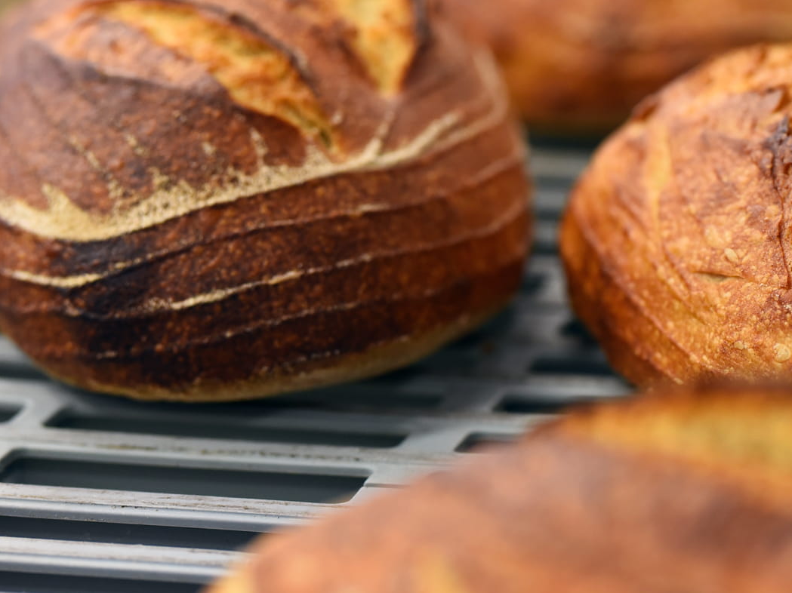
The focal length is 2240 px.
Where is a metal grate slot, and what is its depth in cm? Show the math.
Position in the image: (220, 431)
Edge pixels: (46, 422), (405, 437)
Size in pixels = √((405 − 46)² + (437 − 422)²) = 359 px
True size ≈ 11.0 cm
Distance = focal length × true size ÷ size in pixels = 2240 × 11.0 ÷ 359 = 68.6 cm
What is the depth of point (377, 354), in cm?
69.6
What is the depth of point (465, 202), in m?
0.71
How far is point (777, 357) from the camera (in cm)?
62.2
